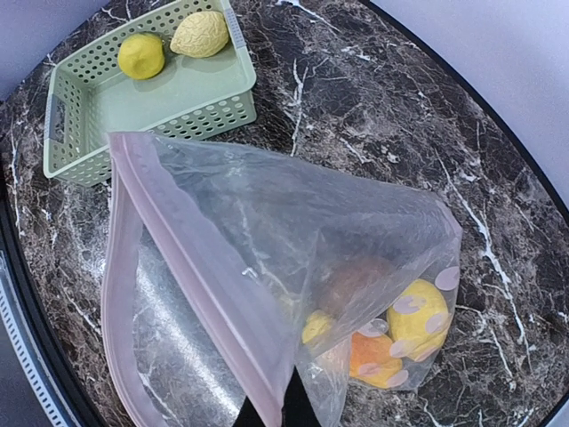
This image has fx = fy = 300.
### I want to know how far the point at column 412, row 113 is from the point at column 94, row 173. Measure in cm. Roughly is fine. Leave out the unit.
43

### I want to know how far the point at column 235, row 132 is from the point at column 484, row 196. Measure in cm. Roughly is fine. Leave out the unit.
33

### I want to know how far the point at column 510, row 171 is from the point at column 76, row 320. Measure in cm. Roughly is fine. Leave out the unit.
64

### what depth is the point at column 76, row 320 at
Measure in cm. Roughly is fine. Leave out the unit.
35

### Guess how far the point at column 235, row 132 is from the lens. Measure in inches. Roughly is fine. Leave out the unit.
15

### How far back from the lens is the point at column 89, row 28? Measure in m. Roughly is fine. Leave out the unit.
0.48

